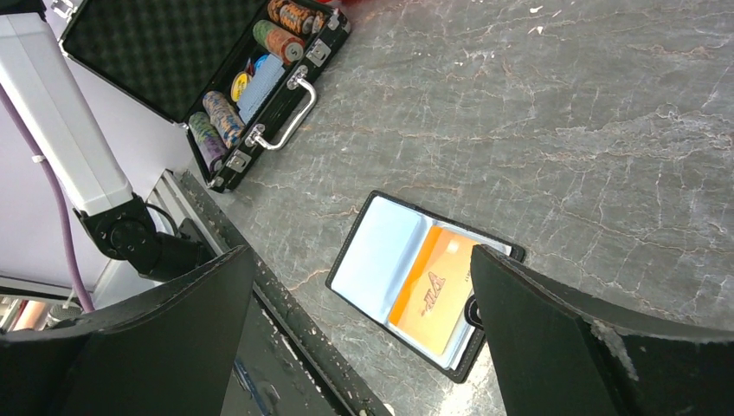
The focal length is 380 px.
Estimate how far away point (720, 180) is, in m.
0.209
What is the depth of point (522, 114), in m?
0.301
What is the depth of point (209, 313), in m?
0.107
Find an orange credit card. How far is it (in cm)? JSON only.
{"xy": [427, 312], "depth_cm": 28.0}
